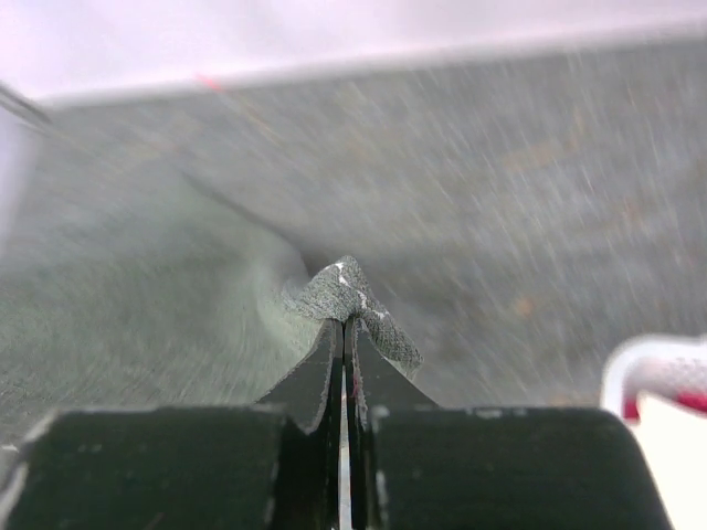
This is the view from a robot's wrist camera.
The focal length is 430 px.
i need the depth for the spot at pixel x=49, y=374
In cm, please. 61.5
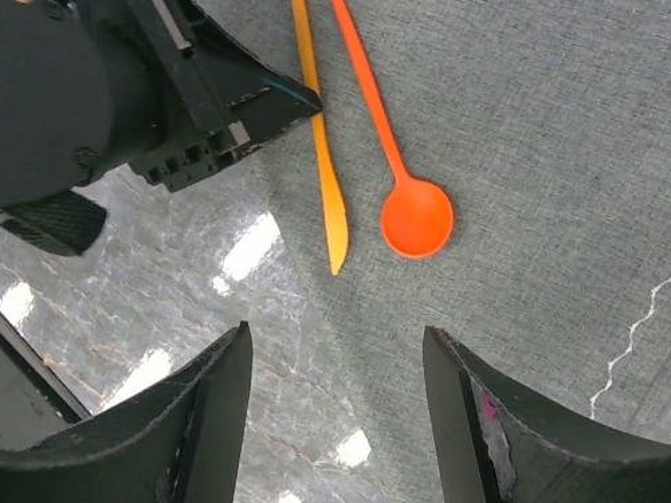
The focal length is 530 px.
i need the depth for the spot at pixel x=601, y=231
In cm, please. 27.9
